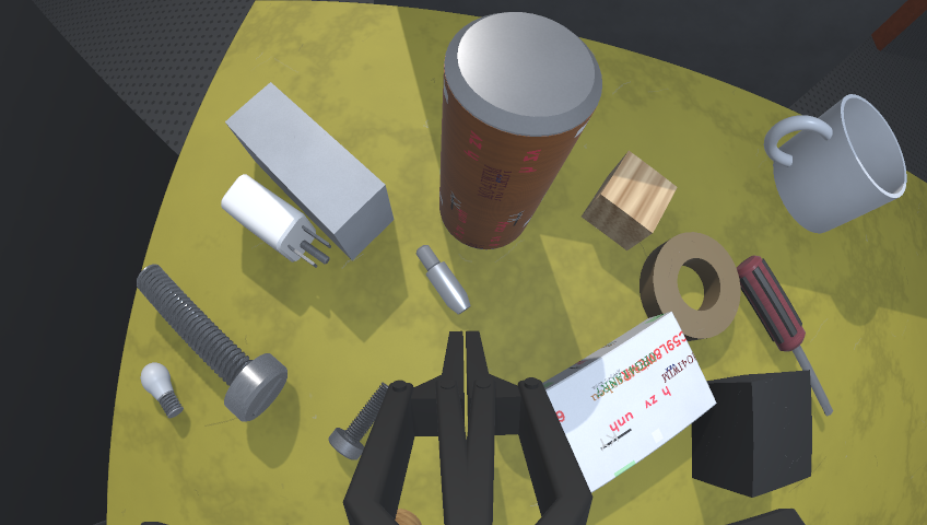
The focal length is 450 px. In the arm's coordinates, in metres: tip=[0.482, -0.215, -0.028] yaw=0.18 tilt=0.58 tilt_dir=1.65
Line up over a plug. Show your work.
Plug: pixel (444, 280)
Spot straight below the gripper: (457, 354)
Gap right in the picture ≈ -0.007 m
Gap up in the picture ≈ 0.038 m
Picture right, in the arm's axes = (cos(yaw), sin(yaw)) = (cos(0.18), sin(0.18)) = (0.984, 0.179)
Picture up, in the arm's axes = (-sin(yaw), cos(yaw)) = (-0.179, 0.984)
Move = gap right × picture right + gap up × picture up = -0.007 × (0.984, 0.179) + 0.038 × (-0.179, 0.984) = (-0.014, 0.036) m
Target = tip + move = (0.482, -0.215) + (-0.014, 0.036) = (0.468, -0.179) m
Distance to move = √((-0.014)² + 0.036²) = 0.039 m
Lined up before the move (within 0.02 m)? 0.039 ≥ 0.02, so no
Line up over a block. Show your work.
Block: pixel (313, 170)
Spot straight below the gripper: (457, 354)
Gap right in the picture ≈ -0.073 m
Gap up in the picture ≈ 0.086 m
Picture right, in the arm's axes = (cos(yaw), sin(yaw)) = (cos(0.18), sin(0.18)) = (0.984, 0.179)
Picture up, in the arm's axes = (-sin(yaw), cos(yaw)) = (-0.179, 0.984)
Move = gap right × picture right + gap up × picture up = -0.073 × (0.984, 0.179) + 0.086 × (-0.179, 0.984) = (-0.087, 0.072) m
Target = tip + move = (0.482, -0.215) + (-0.087, 0.072) = (0.395, -0.143) m
Distance to move = √((-0.087)² + 0.072²) = 0.113 m
Lined up before the move (within 0.02 m)? 0.113 ≥ 0.02, so no
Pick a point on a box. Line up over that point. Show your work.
Box: pixel (629, 398)
Spot straight below the gripper: (457, 354)
Gap right in the picture ≈ 0.084 m
Gap up in the picture ≈ -0.028 m
Picture right, in the arm's axes = (cos(yaw), sin(yaw)) = (cos(0.18), sin(0.18)) = (0.984, 0.179)
Picture up, in the arm's axes = (-sin(yaw), cos(yaw)) = (-0.179, 0.984)
Move = gap right × picture right + gap up × picture up = 0.084 × (0.984, 0.179) + (-0.028) × (-0.179, 0.984) = (0.088, -0.013) m
Target = tip + move = (0.482, -0.215) + (0.088, -0.013) = (0.570, -0.228) m
Distance to move = √(0.088² + (-0.013)²) = 0.089 m
Lined up before the move (within 0.02 m)? 0.089 ≥ 0.02, so no
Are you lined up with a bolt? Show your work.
Bolt: pixel (359, 428)
Spot straight below the gripper: (457, 354)
Gap right in the picture ≈ -0.052 m
Gap up in the picture ≈ -0.039 m
Picture right, in the arm's axes = (cos(yaw), sin(yaw)) = (cos(0.18), sin(0.18)) = (0.984, 0.179)
Picture up, in the arm's axes = (-sin(yaw), cos(yaw)) = (-0.179, 0.984)
Move = gap right × picture right + gap up × picture up = -0.052 × (0.984, 0.179) + (-0.039) × (-0.179, 0.984) = (-0.044, -0.048) m
Target = tip + move = (0.482, -0.215) + (-0.044, -0.048) = (0.438, -0.263) m
Distance to move = √((-0.044)² + (-0.048)²) = 0.065 m
Lined up (within 0.02 m)? 0.065 ≥ 0.02, so no
